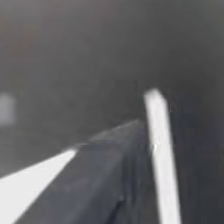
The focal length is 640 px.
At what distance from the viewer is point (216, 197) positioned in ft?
1.128

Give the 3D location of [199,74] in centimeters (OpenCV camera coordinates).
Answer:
(5.4, -2.3, 39.6)

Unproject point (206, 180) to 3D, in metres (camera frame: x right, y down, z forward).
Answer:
(0.052, 0.038, 0.351)

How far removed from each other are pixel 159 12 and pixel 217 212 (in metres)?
0.158

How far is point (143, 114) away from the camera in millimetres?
383

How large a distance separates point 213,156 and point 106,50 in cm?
10.7

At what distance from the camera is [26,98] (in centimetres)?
40.9

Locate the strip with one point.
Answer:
(168, 209)

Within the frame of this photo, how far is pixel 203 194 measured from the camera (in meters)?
0.346

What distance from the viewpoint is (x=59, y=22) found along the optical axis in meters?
0.445

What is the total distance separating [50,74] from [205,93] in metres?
0.101

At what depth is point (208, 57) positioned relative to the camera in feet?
1.325

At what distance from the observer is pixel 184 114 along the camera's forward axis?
38.1cm

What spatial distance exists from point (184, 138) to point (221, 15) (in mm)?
99

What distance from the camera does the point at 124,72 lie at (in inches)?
16.00
